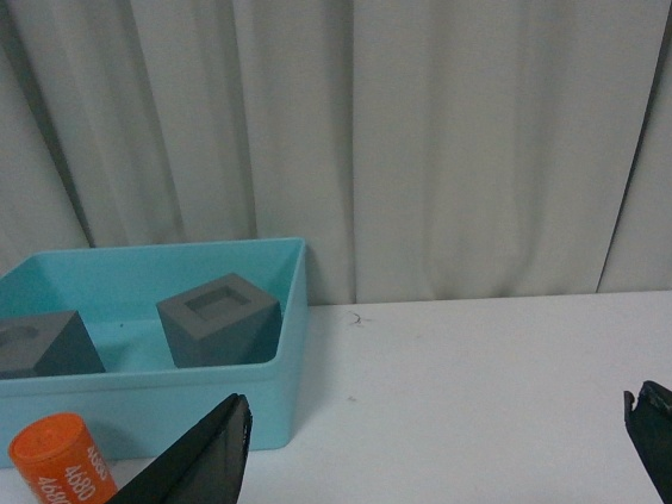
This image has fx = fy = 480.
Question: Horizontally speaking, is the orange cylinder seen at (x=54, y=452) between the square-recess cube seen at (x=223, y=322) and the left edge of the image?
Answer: yes

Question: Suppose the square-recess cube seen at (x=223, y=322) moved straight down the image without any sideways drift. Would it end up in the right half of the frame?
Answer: no

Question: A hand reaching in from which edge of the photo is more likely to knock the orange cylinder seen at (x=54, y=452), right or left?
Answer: left

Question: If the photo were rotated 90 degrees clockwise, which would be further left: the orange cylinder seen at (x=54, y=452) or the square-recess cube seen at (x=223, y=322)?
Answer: the orange cylinder

